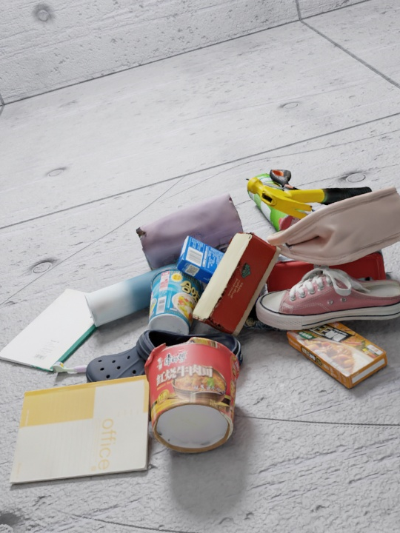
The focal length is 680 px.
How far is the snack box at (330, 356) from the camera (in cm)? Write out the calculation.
Edge pixels: (288, 331), (358, 383)
True span across the view: about 13.4 cm
Span in the image = sqrt((358 - 288)^2 + (383 - 331)^2) = 87 px
Distance from the camera = focal length * true span / span in the image = 680 * 13.4 / 87 = 104.7 cm
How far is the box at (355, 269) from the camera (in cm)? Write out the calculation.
Edge pixels: (267, 278), (384, 265)
True span across the view: about 20.4 cm
Span in the image = sqrt((384 - 267)^2 + (278 - 265)^2) = 118 px
Distance from the camera = focal length * true span / span in the image = 680 * 20.4 / 118 = 117.6 cm
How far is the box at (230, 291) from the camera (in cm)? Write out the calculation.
Edge pixels: (260, 237), (212, 327)
True span across the view: about 17.0 cm
Span in the image = sqrt((260 - 212)^2 + (327 - 237)^2) = 102 px
Distance from the camera = focal length * true span / span in the image = 680 * 17.0 / 102 = 113.3 cm
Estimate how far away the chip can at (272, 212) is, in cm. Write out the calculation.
Edge pixels: (256, 175), (295, 222)
True span across the view: about 12.7 cm
Span in the image = sqrt((295 - 256)^2 + (222 - 175)^2) = 61 px
Distance from the camera = focal length * true span / span in the image = 680 * 12.7 / 61 = 141.6 cm
